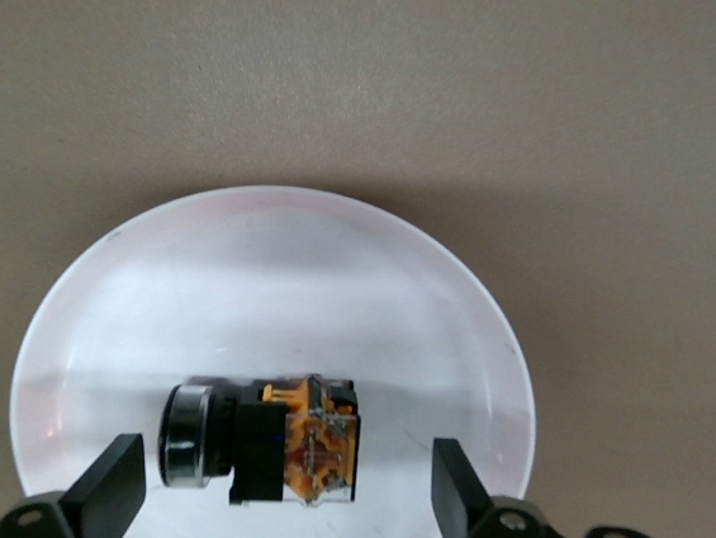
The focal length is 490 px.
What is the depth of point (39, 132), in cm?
16.5
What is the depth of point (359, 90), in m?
0.16
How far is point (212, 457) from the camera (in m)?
0.16
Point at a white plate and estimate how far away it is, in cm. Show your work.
Position in the image: (252, 282)
Edges: (13, 380), (529, 380)
Size in the image = 529 - 13 = 516 px
True size ≈ 17.4 cm
Depth = focal length · true size / size in the image = 490 · 17.4 / 516 = 16.5 cm
